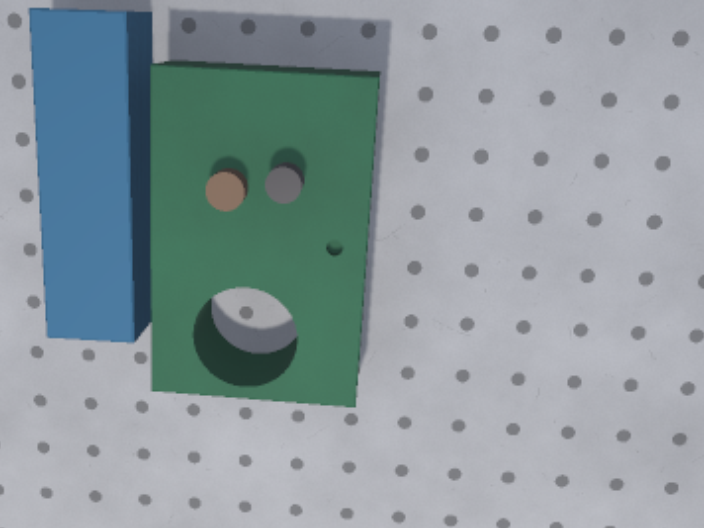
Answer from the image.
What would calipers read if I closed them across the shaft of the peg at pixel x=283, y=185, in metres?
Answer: around 0.013m
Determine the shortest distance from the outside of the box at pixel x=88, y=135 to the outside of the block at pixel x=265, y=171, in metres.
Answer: around 0.007m
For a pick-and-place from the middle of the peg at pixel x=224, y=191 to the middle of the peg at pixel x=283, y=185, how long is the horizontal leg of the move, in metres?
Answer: around 0.022m
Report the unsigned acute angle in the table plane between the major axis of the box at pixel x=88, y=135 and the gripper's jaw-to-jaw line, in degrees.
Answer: around 88°
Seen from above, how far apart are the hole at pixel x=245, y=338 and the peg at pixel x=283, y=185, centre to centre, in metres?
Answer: around 0.066m
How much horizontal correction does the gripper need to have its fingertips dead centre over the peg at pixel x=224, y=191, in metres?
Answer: around 0.054m
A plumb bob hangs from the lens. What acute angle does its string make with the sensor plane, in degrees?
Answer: around 75°
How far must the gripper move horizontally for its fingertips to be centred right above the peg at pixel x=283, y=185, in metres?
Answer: around 0.039m
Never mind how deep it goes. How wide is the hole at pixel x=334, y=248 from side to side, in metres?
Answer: around 0.006m
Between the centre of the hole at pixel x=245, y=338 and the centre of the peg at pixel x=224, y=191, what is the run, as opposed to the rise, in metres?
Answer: around 0.061m
